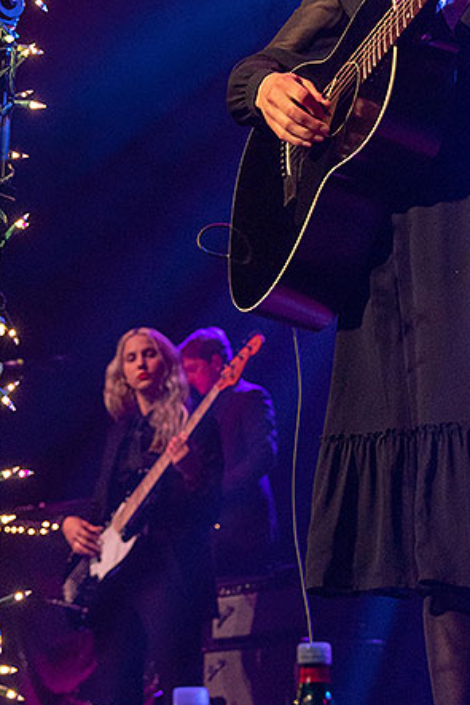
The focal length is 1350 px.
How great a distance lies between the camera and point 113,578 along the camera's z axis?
499 centimetres

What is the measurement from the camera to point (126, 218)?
25.4 ft

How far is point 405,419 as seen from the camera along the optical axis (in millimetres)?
2173

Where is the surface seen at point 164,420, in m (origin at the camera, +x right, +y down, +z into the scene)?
(-0.26, 0.25, 5.10)

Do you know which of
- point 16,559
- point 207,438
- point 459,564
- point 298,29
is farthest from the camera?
point 16,559

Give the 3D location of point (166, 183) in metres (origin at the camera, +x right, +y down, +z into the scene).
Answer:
(-0.39, -0.97, 7.67)

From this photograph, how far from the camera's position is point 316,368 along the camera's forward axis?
7.09 m

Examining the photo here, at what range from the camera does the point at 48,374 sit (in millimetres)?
7428

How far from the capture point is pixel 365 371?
2.24m

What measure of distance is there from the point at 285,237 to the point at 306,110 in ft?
0.75

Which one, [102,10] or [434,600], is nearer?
[434,600]

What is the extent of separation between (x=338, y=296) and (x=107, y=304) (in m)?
5.54

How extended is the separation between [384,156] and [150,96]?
214 inches

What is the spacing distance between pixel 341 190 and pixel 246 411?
3224 mm

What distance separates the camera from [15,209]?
7.53 m

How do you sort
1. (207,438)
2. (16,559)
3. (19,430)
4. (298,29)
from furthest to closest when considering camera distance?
1. (19,430)
2. (16,559)
3. (207,438)
4. (298,29)

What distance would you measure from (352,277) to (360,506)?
40cm

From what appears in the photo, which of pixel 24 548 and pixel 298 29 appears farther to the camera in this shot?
pixel 24 548

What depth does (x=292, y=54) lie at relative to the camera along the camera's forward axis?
2569mm

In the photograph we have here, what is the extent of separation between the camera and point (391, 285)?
89.3 inches

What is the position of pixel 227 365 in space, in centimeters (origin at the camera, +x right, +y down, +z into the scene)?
(-3, 5, 544)

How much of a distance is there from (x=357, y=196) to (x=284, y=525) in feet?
14.2

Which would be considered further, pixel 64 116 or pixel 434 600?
pixel 64 116
